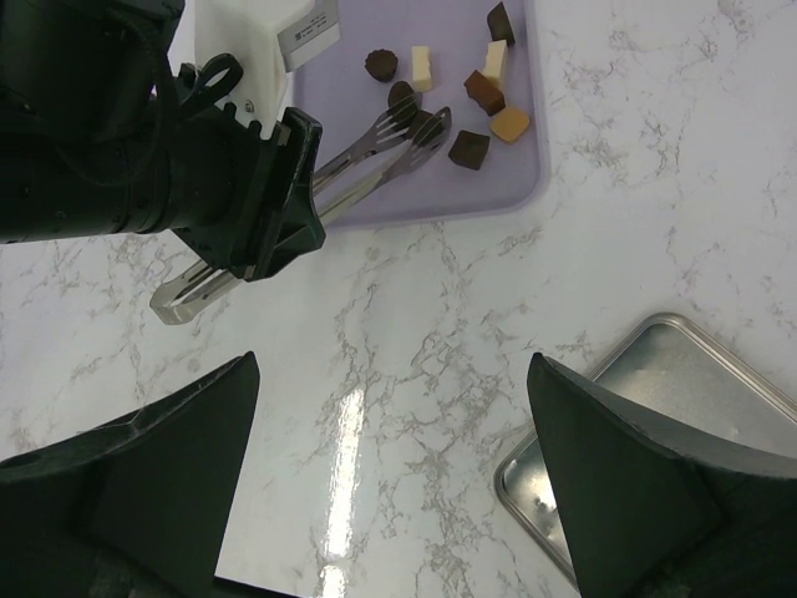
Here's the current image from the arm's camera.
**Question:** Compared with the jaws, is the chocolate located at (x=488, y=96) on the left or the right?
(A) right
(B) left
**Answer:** (A)

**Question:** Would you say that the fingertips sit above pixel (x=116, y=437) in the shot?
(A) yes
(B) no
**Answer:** (A)

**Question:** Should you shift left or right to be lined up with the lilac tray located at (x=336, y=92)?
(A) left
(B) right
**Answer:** (A)

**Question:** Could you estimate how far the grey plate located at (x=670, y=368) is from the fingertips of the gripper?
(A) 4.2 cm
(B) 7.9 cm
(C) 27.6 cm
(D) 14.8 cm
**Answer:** (C)

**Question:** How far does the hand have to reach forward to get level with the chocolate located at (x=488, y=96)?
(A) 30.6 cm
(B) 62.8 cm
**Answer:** (A)

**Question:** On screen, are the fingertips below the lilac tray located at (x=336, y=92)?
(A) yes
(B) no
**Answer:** (A)

